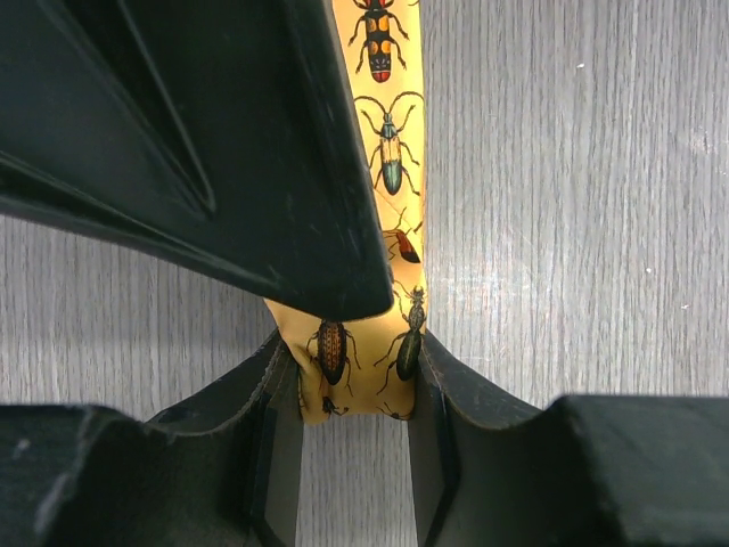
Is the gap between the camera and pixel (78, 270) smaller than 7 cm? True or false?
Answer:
False.
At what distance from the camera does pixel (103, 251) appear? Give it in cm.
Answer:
About 15.5 cm.
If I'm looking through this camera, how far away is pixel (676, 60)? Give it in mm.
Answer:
About 156 mm.
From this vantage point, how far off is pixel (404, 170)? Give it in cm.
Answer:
About 12.0 cm.
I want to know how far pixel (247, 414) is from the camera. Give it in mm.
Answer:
About 72 mm.
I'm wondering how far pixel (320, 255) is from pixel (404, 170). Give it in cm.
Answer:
About 5.5 cm.
